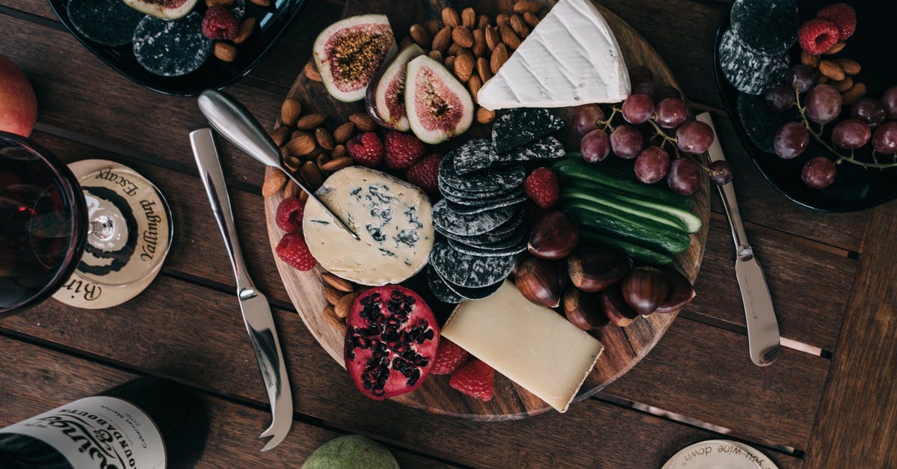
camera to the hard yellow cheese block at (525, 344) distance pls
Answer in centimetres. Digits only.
41.3

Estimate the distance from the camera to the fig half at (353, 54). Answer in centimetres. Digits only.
41.7

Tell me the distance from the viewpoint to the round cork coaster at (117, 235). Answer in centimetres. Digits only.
43.3

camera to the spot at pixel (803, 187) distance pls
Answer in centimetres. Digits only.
42.1

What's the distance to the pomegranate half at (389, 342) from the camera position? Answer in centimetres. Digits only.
39.9

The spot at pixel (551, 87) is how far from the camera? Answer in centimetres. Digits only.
40.8

